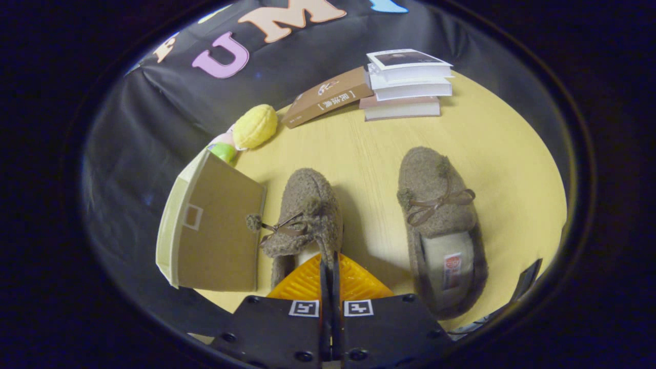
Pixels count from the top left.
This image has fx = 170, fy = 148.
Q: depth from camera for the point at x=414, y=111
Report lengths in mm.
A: Around 268 mm.
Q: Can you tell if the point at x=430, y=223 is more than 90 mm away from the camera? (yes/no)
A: Yes.
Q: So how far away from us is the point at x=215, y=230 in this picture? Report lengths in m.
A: The depth is 0.22 m.
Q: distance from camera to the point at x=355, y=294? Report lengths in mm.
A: About 80 mm from the camera.
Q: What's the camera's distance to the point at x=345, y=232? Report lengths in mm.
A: Approximately 252 mm.
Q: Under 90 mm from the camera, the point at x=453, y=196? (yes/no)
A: No.
